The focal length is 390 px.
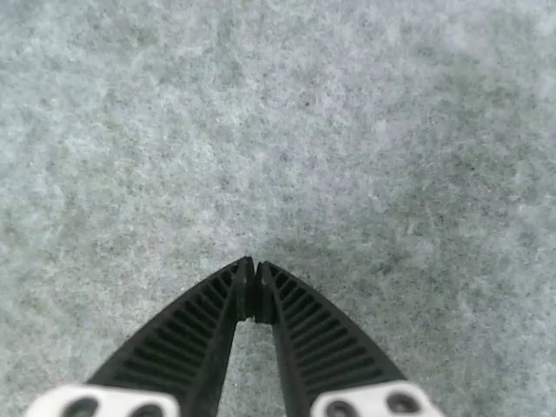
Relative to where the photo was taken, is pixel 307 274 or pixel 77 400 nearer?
pixel 77 400

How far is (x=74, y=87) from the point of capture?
139 millimetres

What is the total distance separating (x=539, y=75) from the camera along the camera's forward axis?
0.152 metres

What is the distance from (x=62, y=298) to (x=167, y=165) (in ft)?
0.184

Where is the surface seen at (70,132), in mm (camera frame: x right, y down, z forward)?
(-70, -25, 138)

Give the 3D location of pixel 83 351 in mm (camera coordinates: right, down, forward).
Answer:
(-62, 49, 130)

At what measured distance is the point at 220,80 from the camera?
143mm

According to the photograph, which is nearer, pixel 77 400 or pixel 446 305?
pixel 77 400

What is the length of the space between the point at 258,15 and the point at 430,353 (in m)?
0.137

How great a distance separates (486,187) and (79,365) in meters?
0.155

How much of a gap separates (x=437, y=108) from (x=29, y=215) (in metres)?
0.150

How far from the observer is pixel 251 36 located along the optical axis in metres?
0.146

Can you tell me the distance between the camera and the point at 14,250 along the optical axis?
13.3cm

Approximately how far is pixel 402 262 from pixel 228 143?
75mm

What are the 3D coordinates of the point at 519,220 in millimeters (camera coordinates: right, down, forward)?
(91, 6, 147)

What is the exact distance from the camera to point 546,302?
145 millimetres

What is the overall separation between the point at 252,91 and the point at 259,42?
0.75 inches

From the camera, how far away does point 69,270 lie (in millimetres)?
133

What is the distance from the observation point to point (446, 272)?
14.3 cm

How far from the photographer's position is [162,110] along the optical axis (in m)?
0.141
